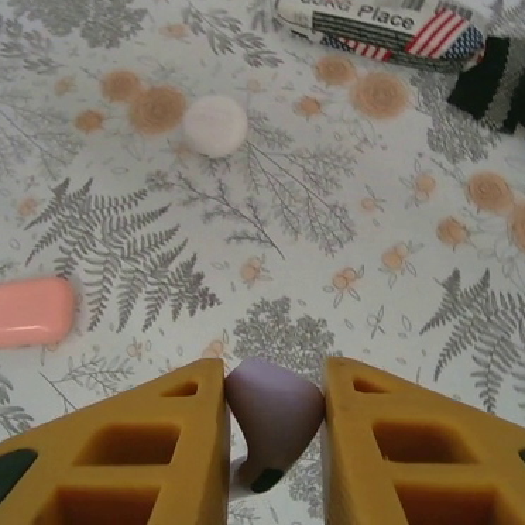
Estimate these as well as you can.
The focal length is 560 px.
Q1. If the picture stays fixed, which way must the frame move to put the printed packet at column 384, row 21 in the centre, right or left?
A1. Right.

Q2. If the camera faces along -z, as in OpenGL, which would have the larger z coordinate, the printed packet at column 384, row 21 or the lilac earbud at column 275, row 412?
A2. The lilac earbud.

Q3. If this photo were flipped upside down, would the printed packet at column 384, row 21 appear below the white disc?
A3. Yes.

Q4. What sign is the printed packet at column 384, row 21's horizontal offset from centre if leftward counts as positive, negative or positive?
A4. Negative.

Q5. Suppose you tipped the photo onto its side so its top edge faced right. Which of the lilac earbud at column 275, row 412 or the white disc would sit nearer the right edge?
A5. The white disc.

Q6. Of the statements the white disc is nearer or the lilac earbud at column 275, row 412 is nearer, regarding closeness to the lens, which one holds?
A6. The lilac earbud is nearer.

